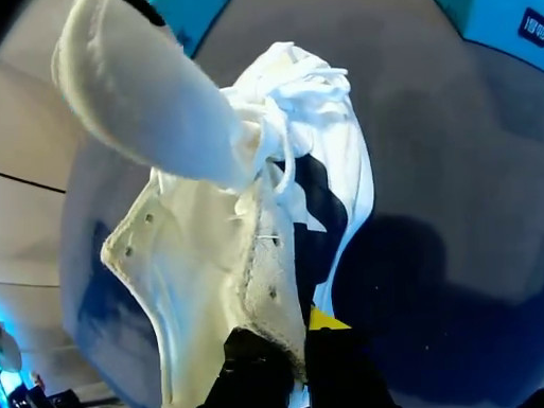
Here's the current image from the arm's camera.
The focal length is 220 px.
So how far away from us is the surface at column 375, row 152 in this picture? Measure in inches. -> Around 6.4 inches.
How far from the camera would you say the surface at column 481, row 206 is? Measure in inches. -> Close to 4.6 inches.
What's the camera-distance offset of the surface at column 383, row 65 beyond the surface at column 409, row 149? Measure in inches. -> The gap is 1.0 inches.
